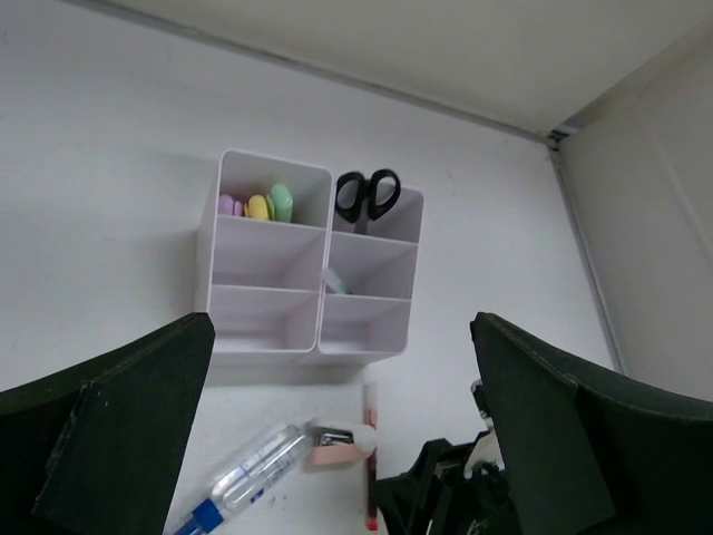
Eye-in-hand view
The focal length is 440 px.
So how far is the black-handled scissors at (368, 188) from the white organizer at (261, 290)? That's roughly 13.2 cm.
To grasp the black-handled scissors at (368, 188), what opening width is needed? 6.2 cm
